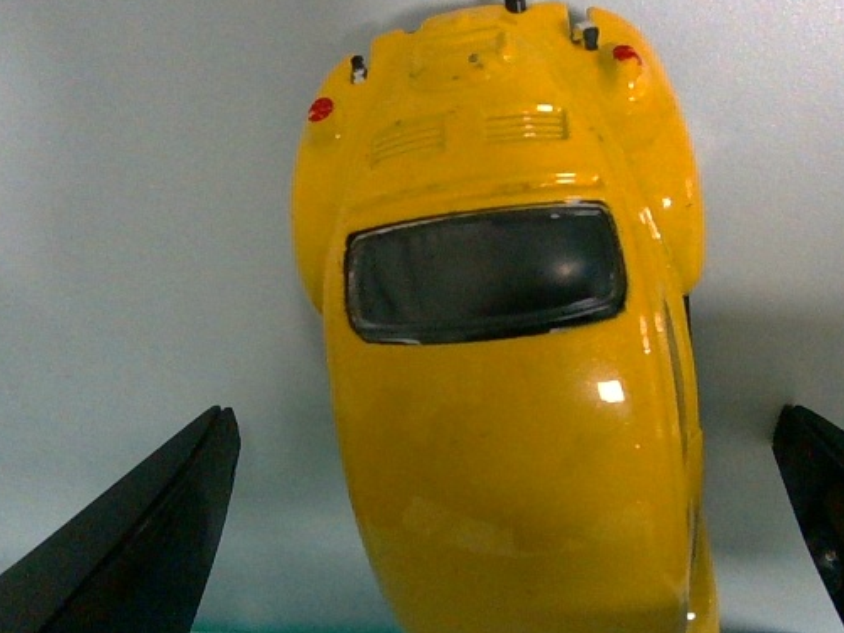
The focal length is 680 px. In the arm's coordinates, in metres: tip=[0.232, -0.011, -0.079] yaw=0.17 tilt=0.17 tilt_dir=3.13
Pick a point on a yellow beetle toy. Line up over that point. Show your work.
Yellow beetle toy: pixel (511, 413)
Going straight down, the gripper lands at: (494, 412)
Error right in the picture ≈ 0.003 m
Error up in the picture ≈ 0.025 m
Picture right, in the arm's axes = (cos(yaw), sin(yaw)) = (cos(0.17), sin(0.17)) = (0.986, 0.169)
Picture up, in the arm's axes = (-sin(yaw), cos(yaw)) = (-0.169, 0.986)
Move = error right · picture right + error up · picture up = 0.003 · (0.986, 0.169) + 0.025 · (-0.169, 0.986) = (-0.001, 0.025) m
Target = tip + move = (0.232, -0.011) + (-0.001, 0.025) = (0.231, 0.014) m
Distance to move = √((-0.001)² + 0.025²) = 0.025 m
Already lined up (within 0.02 m)? 0.025 ≥ 0.02, so no
